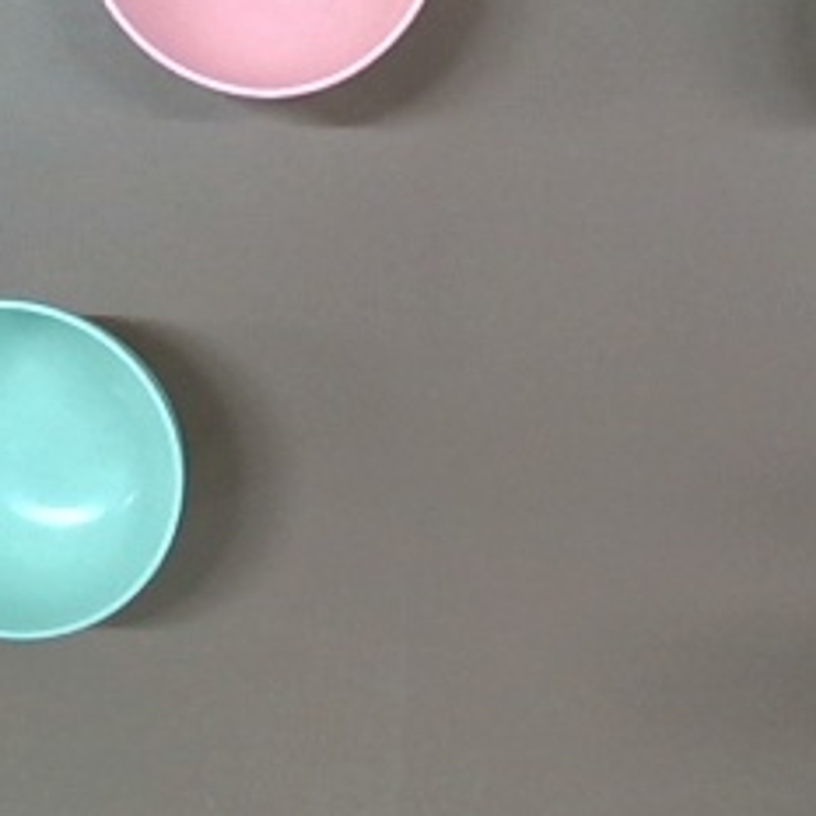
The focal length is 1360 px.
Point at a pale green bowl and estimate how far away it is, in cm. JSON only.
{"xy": [15, 471], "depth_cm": 57.5}
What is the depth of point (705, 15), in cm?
54.1
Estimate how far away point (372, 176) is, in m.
0.56
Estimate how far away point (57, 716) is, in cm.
59.6
